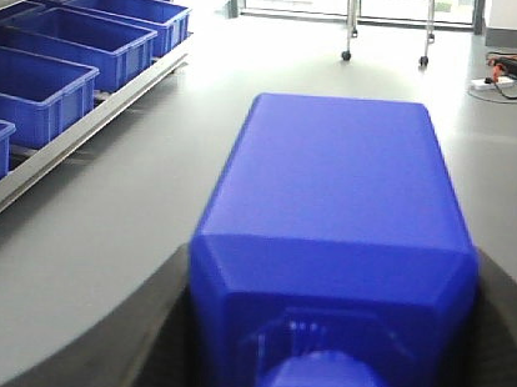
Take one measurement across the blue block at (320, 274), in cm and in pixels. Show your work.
Real size ≈ 4.6 cm
Opposite edges: (189, 274), (478, 274)
Size in pixels = 478 - 189 = 289 px
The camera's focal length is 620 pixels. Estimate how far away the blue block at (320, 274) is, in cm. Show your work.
Depth = focal length * real size / size in pixels = 620 * 4.6 / 289 = 9.9 cm
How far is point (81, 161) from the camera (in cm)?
231.9
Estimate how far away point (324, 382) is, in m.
0.085
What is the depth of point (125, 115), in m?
2.719
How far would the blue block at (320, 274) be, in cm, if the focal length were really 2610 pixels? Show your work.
Depth = focal length * real size / size in pixels = 2610 * 4.6 / 289 = 41.5 cm
